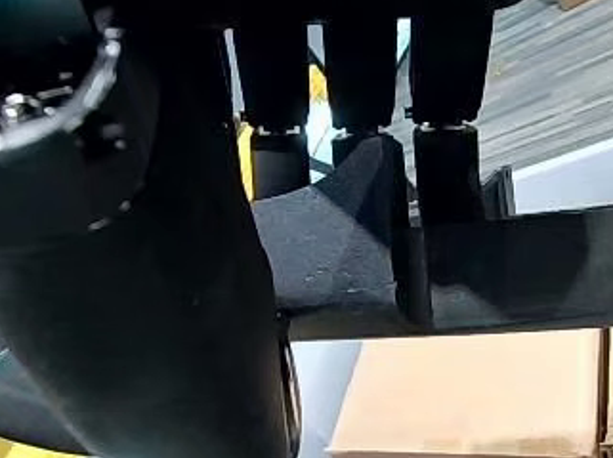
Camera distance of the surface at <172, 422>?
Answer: About 78 millimetres
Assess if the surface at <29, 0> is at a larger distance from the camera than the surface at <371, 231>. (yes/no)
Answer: No
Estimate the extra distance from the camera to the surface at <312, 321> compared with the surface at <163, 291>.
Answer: About 28 millimetres
